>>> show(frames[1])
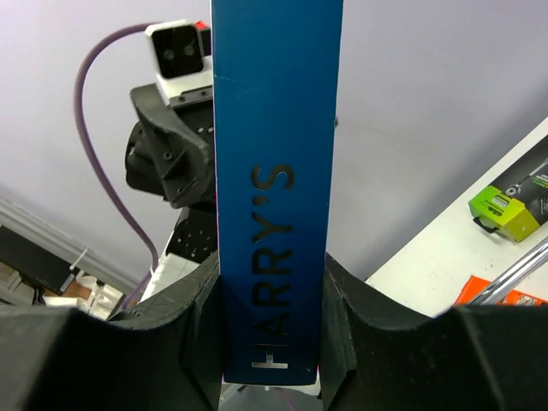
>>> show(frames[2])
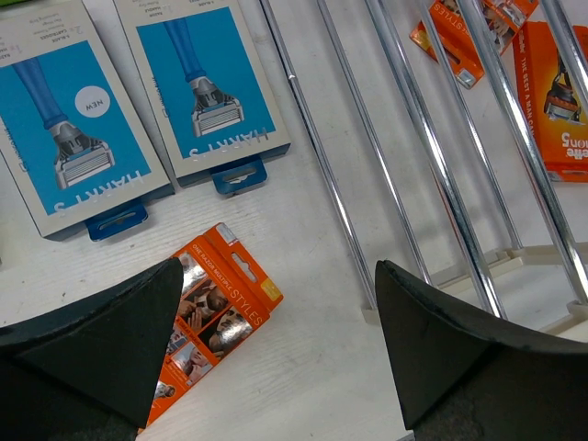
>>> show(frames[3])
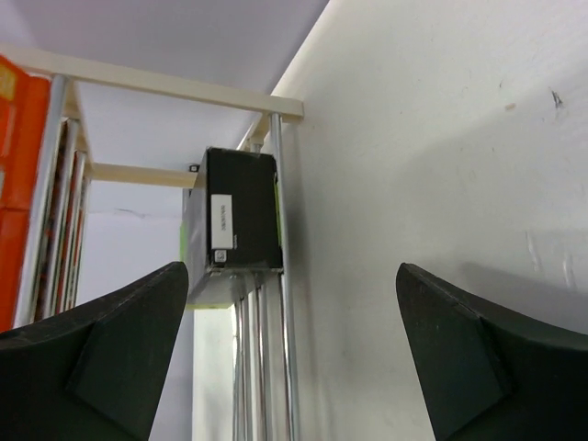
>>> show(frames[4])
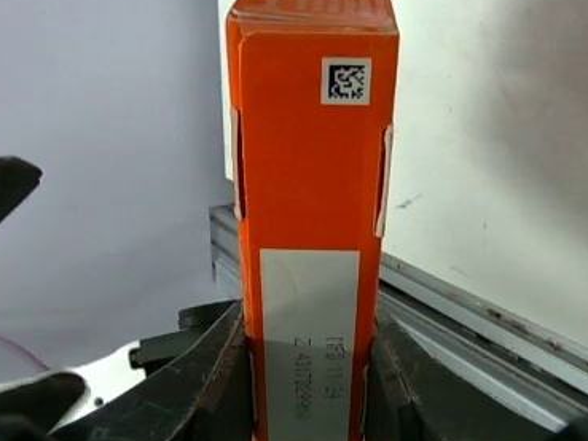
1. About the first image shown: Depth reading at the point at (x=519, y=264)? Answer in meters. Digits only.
0.197
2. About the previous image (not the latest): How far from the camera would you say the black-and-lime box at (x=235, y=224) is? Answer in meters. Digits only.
0.258
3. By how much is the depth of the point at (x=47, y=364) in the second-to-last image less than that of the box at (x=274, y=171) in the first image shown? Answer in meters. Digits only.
0.030
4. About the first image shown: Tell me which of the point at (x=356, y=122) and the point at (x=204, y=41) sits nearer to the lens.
point at (x=204, y=41)
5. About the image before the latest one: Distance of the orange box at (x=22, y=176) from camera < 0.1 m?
No.
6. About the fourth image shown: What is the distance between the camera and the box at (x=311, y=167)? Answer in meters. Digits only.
0.098
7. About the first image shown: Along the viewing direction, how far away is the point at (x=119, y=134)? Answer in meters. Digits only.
0.639
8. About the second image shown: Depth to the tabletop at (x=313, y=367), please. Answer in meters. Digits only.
0.353
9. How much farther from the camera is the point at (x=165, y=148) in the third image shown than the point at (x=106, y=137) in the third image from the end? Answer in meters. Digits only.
0.230
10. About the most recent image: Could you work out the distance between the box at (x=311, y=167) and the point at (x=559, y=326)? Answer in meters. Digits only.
0.238
